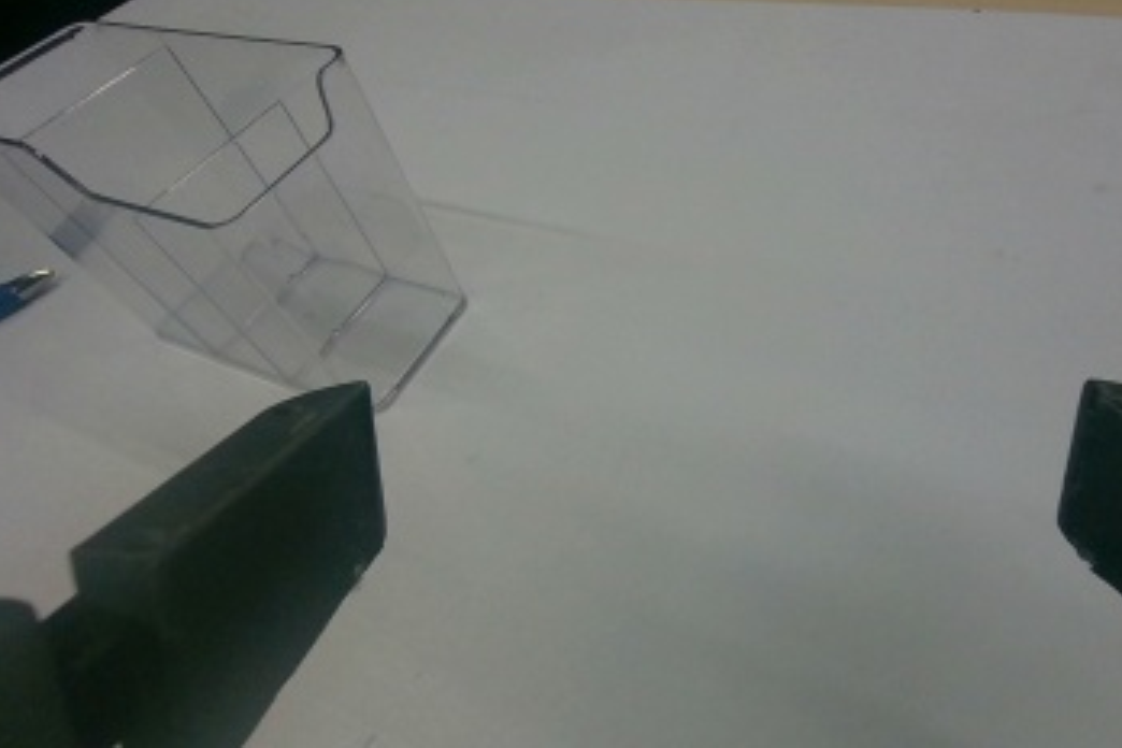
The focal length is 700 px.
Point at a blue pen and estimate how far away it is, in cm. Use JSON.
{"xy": [11, 295], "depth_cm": 30.5}
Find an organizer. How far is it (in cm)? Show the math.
Location: (182, 146)
Endpoints: (66, 32), (430, 349)
Apparent span = sqrt((430 - 66)^2 + (349 - 32)^2) = 483 px
Actual span ≈ 15.8 cm
Depth = focal length * actual span / apparent span = 700 * 15.8 / 483 = 22.9 cm
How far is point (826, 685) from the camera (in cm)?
16.6
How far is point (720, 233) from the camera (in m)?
0.268
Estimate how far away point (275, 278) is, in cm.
19.5
